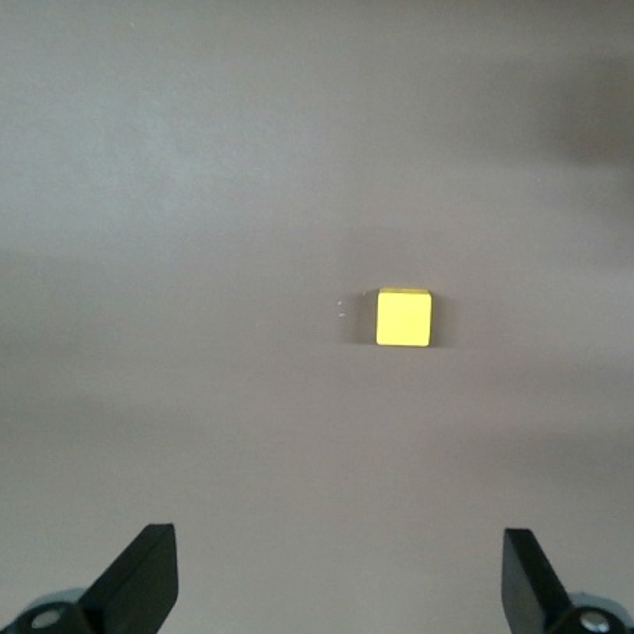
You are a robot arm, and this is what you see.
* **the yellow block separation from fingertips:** 14 inches.
